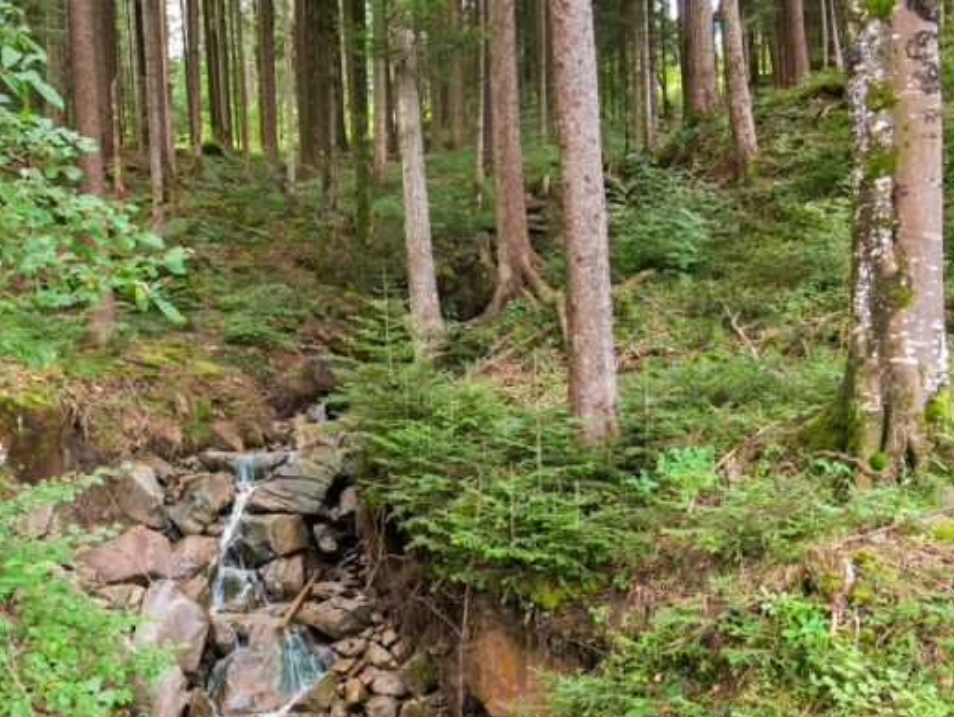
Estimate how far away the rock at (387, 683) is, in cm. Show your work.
Endpoints: (371, 689), (406, 689)
Actual size ≈ 34.4 cm
Size in pixels = 406 - 371 = 35 px
Focal length ≈ 640 px
Depth = focal length · actual size / size in pixels = 640 · 34.4 / 35 = 629.0 cm
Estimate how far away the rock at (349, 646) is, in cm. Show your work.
Endpoints: (331, 645), (367, 645)
Actual size ≈ 38.9 cm
Size in pixels = 367 - 331 = 36 px
Depth = focal length · actual size / size in pixels = 640 · 38.9 / 36 = 691.6 cm
